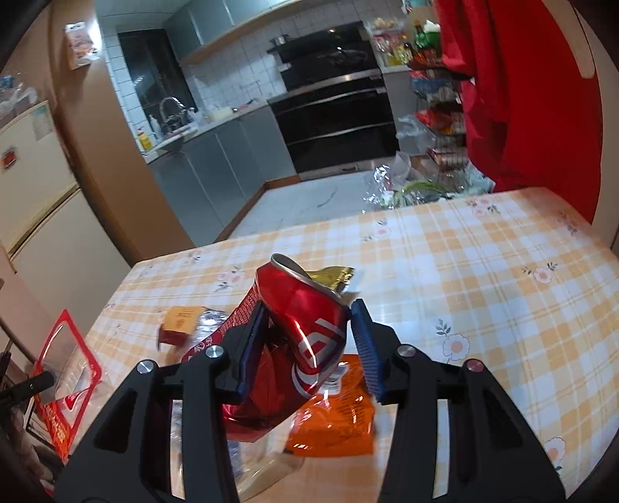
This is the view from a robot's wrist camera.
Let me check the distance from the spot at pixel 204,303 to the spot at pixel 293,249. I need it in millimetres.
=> Straight line: 185 millimetres.
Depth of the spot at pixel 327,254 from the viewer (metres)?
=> 0.378 metres.
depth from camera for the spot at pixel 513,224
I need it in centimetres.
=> About 27.8 centimetres.
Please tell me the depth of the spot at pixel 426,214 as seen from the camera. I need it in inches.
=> Depth: 14.7 inches.
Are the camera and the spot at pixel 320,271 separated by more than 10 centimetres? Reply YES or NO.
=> YES
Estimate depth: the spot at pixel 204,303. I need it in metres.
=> It's 0.376 metres away.
